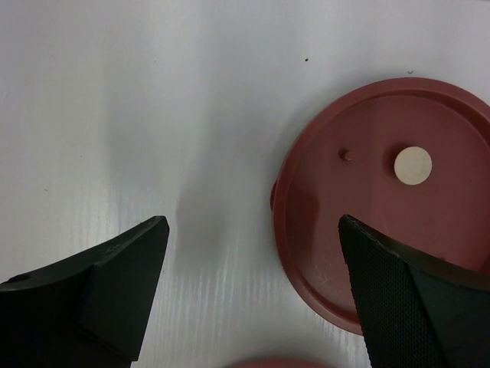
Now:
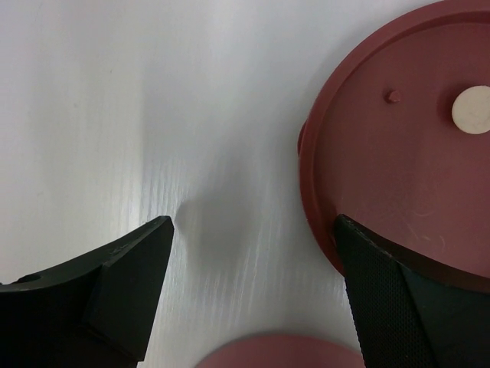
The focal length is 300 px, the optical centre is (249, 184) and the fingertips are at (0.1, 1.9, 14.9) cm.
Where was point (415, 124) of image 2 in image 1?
[365, 178]
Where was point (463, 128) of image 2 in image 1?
[403, 180]
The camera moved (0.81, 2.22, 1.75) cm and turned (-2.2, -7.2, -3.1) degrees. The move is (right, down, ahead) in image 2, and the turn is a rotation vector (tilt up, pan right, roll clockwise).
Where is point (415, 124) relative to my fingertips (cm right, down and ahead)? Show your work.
In image 1: (365, 178)
Lens distortion: small
Without the rotation = (365, 178) rotated by (2.2, 7.2, 3.1) degrees = (411, 173)
Shift in y = 173 - 124 = 49 px
Pixels from centre = 173 - 184 = -11 px
Depth = (focal length · move down - pixels from centre · move ahead) / shift = (300 · 2.22 - (-11) · 1.75) / 49 = (666 - (-19.25)) / 49 = 685.25 / 49 = 14.0 cm
Right of the camera = (x - centre x) · depth / focal length = (415 - 249) · 14.0 / 300 = 7.7 cm
Down from the camera = (y - centre y) · depth / focal length = (124 - 184) · 14.0 / 300 = -2.8 cm
Offset = (right, down, depth) - fingertips = (7.7, -2.8, 14.0) - (0.1, 1.9, 14.9) = (7.6, -4.7, -0.9) cm
Is that point where the fingertips would close? no
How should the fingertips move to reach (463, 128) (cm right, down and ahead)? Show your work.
In image 1: (403, 180)
Lens distortion: small
Without the rotation = (403, 180) rotated by (2.2, 7.2, 3.1) degrees = (455, 178)
Shift in y = 178 - 128 = 50 px
Pixels from centre = 178 - 184 = -6 px
Depth = (focal length · move down - pixels from centre · move ahead) / shift = (300 · 2.22 - (-6) · 1.75) / 50 = (666 - (-10.5)) / 50 = 676.5 / 50 = 13.5 cm
Right of the camera ≈ 9.8 cm
Down from the camera ≈ -2.6 cm
Offset = (right, down, depth) - fingertips = (9.8, -2.6, 13.5) - (0.1, 1.9, 14.9) = (9.7, -4.5, -1.4) cm
Is that point where the fingertips would close? no
